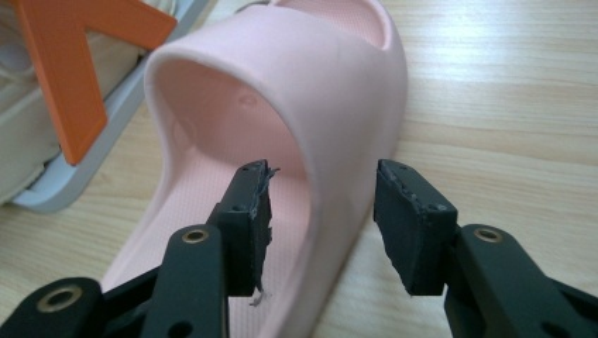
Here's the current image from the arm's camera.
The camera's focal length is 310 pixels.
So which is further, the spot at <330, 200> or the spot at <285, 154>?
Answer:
The spot at <285, 154>.
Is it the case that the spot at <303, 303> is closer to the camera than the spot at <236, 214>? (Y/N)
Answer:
N.
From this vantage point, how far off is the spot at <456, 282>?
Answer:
69 mm.
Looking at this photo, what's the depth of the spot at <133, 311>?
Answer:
62 mm.
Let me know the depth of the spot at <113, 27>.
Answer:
204 mm.
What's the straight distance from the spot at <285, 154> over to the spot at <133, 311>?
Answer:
118 mm.
